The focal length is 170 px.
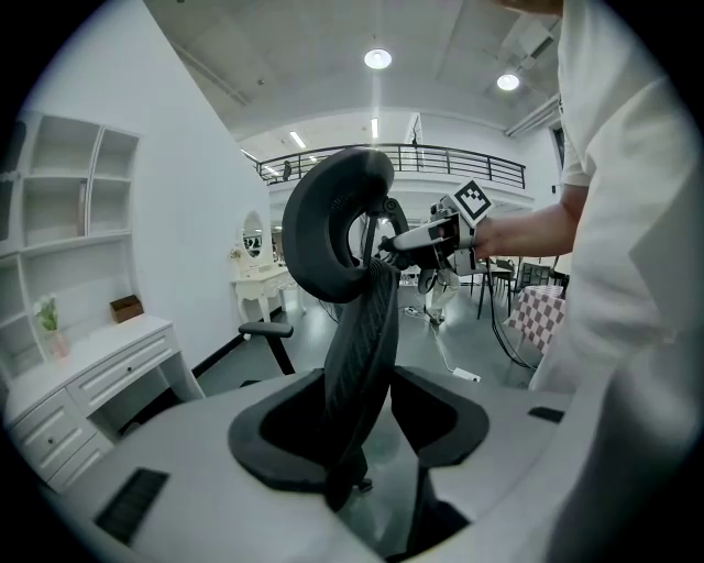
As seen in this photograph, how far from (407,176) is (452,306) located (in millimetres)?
3289

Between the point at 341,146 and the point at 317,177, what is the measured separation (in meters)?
5.208

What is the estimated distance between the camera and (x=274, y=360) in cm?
151.9

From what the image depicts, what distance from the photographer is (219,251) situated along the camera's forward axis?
1485mm

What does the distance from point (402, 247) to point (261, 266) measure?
7.250ft

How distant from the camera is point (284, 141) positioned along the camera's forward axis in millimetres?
5148

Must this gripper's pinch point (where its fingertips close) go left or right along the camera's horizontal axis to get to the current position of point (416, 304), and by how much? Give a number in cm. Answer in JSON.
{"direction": "right", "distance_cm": 117.0}

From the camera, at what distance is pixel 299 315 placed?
2.669 m

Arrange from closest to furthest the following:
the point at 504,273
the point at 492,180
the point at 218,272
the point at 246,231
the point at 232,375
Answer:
the point at 232,375, the point at 218,272, the point at 246,231, the point at 504,273, the point at 492,180

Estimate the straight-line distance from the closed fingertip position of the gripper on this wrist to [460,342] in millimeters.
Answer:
2128

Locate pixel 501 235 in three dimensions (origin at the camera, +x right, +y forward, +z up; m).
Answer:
(0.267, 0.238, 0.085)

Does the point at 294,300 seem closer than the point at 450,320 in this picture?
No

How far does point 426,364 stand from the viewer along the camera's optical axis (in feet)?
4.774

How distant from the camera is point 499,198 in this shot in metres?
3.441

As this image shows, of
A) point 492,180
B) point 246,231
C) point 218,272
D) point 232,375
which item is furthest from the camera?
point 492,180

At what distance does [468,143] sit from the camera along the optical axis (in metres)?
3.292

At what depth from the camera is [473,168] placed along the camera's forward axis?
3407mm

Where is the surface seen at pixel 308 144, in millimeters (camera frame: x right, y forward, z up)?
(-1842, 5463, 5594)

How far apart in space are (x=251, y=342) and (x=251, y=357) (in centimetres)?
33.2

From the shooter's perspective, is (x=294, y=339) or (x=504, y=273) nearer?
(x=294, y=339)

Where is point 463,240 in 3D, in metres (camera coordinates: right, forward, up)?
(0.180, 0.241, 0.070)

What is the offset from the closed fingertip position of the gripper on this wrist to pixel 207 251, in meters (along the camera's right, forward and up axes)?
(-1.458, 1.205, 0.363)

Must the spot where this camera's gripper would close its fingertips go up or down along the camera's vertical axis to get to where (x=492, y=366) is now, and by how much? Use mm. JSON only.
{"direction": "down", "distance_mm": 761}

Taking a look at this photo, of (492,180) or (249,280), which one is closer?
(249,280)

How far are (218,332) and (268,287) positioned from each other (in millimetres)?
753

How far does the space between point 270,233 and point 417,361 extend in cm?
272.0

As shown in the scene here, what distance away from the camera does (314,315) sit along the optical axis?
2.654 m
